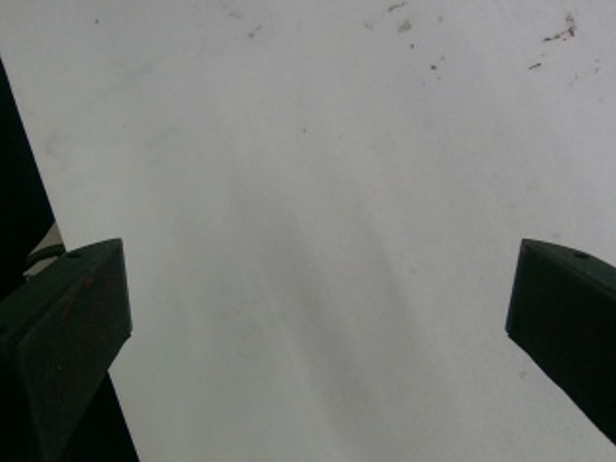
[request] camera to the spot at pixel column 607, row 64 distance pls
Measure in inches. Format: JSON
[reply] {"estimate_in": 7}
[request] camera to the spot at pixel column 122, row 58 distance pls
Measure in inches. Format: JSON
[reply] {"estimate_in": 8}
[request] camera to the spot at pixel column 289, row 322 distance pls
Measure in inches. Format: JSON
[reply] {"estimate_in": 7}
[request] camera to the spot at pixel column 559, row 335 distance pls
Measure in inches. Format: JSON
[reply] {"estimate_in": 3}
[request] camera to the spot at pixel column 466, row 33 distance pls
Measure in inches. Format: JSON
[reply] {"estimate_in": 7}
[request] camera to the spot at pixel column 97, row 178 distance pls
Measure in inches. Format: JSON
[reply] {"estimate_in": 8}
